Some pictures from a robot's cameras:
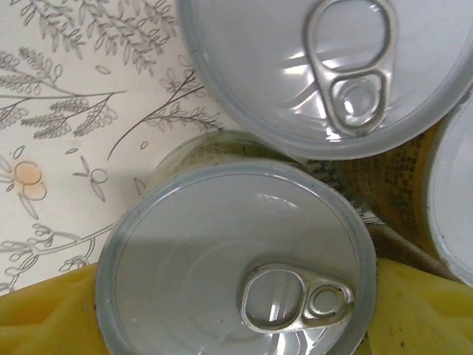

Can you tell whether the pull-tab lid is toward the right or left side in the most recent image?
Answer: right
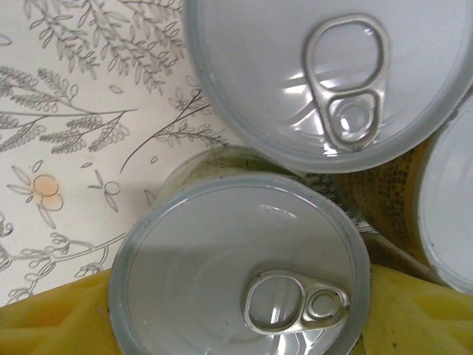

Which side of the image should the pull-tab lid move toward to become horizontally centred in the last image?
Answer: left
